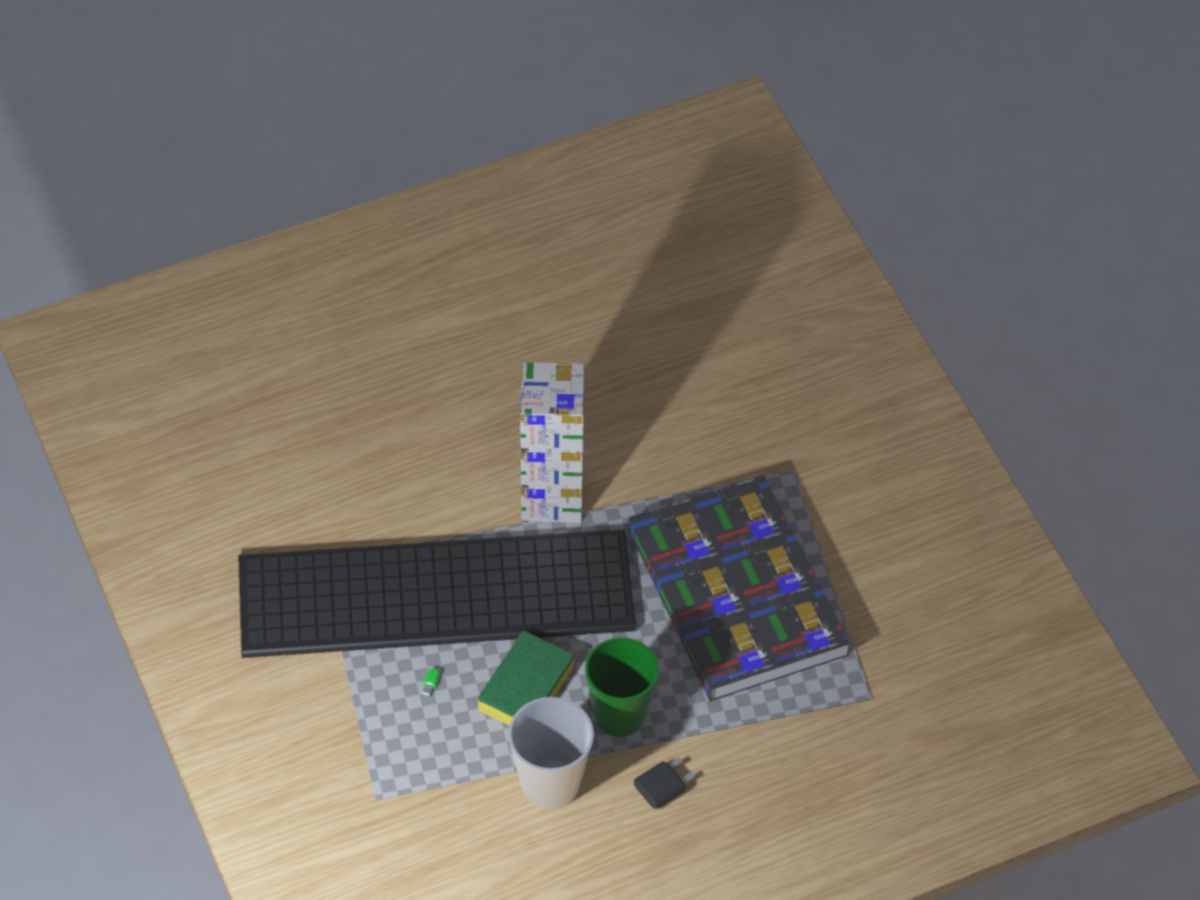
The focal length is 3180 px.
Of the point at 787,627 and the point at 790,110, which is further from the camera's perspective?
the point at 790,110

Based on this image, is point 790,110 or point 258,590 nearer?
point 258,590

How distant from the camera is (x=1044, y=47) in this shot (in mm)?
4934

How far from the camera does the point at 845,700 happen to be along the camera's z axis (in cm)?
346.9

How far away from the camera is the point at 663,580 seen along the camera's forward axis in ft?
11.570

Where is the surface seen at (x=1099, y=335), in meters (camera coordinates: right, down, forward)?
(0.724, -0.166, 4.609)

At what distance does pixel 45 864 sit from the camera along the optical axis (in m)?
4.084

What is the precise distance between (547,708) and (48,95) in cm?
187.2

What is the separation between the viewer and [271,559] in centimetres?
354.4

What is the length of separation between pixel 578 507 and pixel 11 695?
103.6 centimetres

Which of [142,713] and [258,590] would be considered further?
[142,713]

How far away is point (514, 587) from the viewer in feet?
11.573

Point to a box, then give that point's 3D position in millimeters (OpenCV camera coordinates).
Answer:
(552, 441), at (-52, -9, 3471)

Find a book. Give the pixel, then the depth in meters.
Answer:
(737, 587), 3.523 meters

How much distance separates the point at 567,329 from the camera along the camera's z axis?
3.762 metres

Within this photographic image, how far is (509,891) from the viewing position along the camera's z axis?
3330 mm

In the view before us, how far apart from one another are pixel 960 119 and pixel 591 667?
5.639ft

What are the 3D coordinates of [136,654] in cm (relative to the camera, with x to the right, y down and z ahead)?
(-50.9, 22.5, 349.2)

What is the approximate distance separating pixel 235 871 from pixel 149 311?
0.758 m
